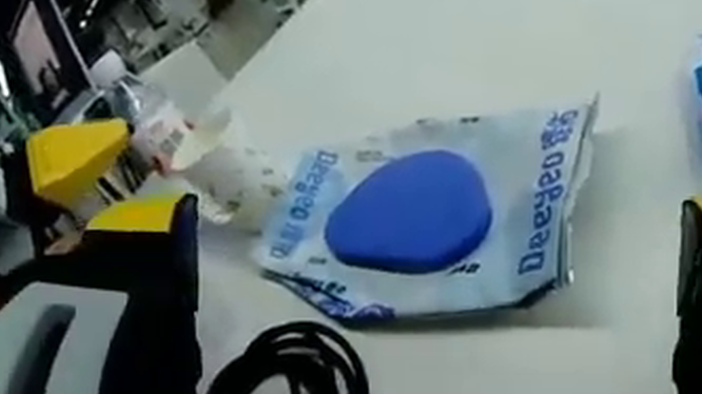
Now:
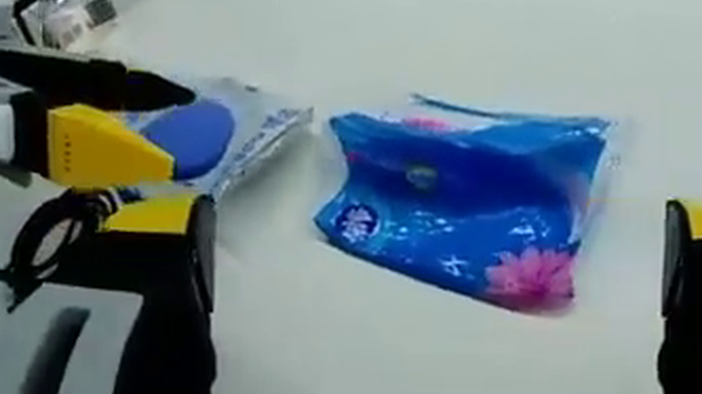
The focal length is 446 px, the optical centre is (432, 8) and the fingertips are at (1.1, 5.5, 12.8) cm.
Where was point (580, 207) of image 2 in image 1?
out of view
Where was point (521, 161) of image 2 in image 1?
out of view
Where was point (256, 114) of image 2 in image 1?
[508, 142]
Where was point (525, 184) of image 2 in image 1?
out of view
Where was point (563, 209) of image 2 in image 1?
out of view
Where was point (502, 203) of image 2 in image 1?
out of view
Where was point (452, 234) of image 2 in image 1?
out of view
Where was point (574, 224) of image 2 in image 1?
out of view
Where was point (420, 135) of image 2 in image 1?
out of view
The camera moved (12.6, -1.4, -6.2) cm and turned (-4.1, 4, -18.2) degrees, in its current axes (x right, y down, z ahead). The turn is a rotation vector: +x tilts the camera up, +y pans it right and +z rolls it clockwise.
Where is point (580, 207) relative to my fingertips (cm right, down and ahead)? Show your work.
Same point in image 1: out of view, so can't triangulate
Depth by eye: about 15.9 cm
Right of the camera: about 5.9 cm
Down from the camera: about 8.0 cm
Offset = (right, down, depth) - fingertips = (5.9, 8.0, 15.9) - (1.1, 5.5, 12.8) = (4.8, 2.5, 3.1) cm
Between the fingers? no
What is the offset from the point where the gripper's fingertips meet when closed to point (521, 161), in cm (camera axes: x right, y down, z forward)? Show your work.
Same point in image 1: out of view, so can't triangulate
Depth by eye: about 18.0 cm
Right of the camera: about 3.8 cm
Down from the camera: about 6.5 cm
Offset = (right, down, depth) - fingertips = (3.8, 6.5, 18.0) - (1.1, 5.5, 12.8) = (2.7, 1.0, 5.2) cm
Between the fingers? no
